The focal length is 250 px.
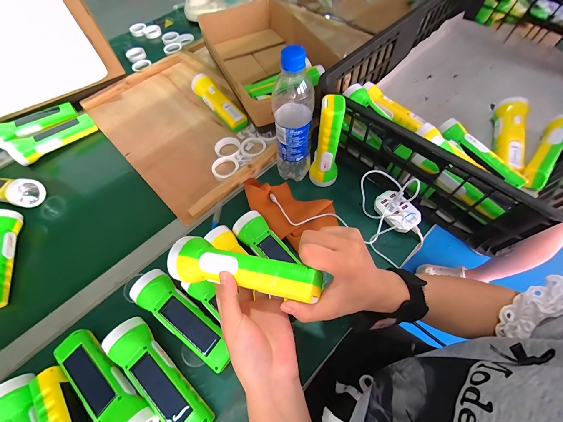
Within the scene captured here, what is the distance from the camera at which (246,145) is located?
53.7 cm

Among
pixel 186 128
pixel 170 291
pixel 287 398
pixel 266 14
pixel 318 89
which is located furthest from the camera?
pixel 266 14

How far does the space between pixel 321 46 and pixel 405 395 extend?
660 mm

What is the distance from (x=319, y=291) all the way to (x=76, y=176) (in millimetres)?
703

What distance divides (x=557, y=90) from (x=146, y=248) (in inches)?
41.95

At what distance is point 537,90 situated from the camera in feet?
2.272

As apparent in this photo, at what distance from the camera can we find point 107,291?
15.89 inches

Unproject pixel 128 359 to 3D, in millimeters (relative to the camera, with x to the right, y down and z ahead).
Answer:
(-198, 192, 324)

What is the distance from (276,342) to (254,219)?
0.207 meters

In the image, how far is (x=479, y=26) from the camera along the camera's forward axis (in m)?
0.681

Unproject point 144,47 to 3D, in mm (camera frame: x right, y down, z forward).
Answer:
(-460, -549, 844)

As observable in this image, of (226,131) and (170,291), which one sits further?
(226,131)

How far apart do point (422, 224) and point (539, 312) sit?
205 mm

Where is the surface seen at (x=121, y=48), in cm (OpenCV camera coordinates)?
(-51.6, -52.6, 81.1)

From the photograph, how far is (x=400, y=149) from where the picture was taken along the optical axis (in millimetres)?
401

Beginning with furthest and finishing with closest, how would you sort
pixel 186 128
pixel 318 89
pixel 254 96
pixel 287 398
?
pixel 186 128 → pixel 254 96 → pixel 318 89 → pixel 287 398

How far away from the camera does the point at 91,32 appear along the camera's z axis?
0.574 m

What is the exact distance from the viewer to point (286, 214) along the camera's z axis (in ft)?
1.415

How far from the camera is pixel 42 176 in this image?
0.590 meters

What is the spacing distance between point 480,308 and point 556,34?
2.451 feet

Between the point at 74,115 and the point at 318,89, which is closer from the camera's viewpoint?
the point at 318,89

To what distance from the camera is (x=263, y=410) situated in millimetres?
213

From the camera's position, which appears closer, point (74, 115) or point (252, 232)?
point (252, 232)
